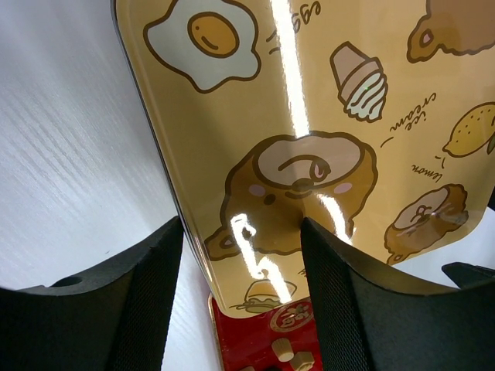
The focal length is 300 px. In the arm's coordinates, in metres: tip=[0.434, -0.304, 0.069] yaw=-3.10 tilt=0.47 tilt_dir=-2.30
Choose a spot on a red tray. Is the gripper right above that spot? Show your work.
Red tray: at (244, 339)
Spot straight below the gripper: (241, 224)
Offset right in the image ≈ 0.024 m
Offset up in the image ≈ -0.199 m
Image right, in the arm's axes = (cos(yaw), sin(yaw)) = (cos(-3.10), sin(-3.10)) = (-0.999, -0.042)
Image up, in the arm's axes = (-sin(yaw), cos(yaw)) = (0.042, -0.999)
Move = offset right × image right + offset up × image up = 0.024 × (-0.999, -0.042) + (-0.199) × (0.042, -0.999) = (-0.032, 0.198) m
Target = tip + move = (0.434, -0.304) + (-0.032, 0.198) = (0.402, -0.106) m
Distance to move = √((-0.032)² + 0.198²) = 0.201 m
Lined up (within 0.02 m)? 0.201 ≥ 0.02, so no
